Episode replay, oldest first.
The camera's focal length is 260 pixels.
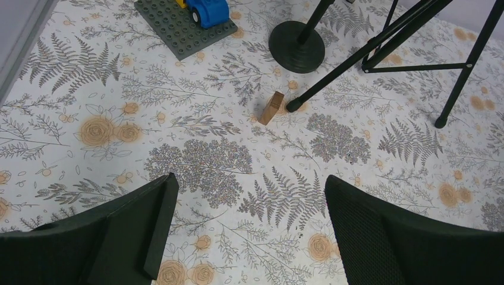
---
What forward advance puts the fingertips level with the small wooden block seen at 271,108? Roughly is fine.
0.20 metres
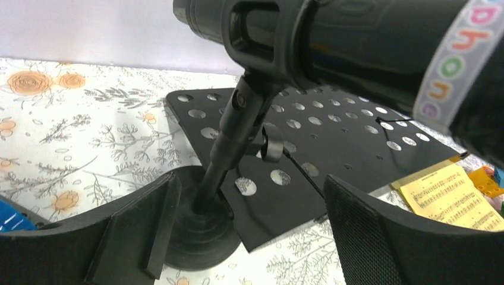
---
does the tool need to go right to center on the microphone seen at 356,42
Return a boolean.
true
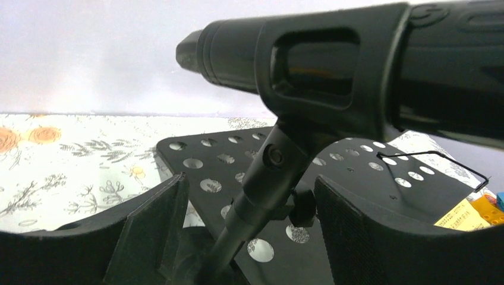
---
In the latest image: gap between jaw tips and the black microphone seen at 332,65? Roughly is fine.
0.09 metres
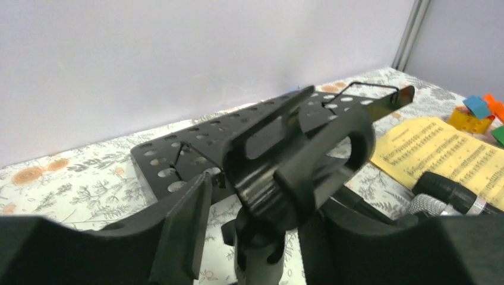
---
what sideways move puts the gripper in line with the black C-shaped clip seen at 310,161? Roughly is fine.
0.02 metres right
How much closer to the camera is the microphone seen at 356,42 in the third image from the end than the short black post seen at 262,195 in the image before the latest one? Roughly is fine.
0.04 metres
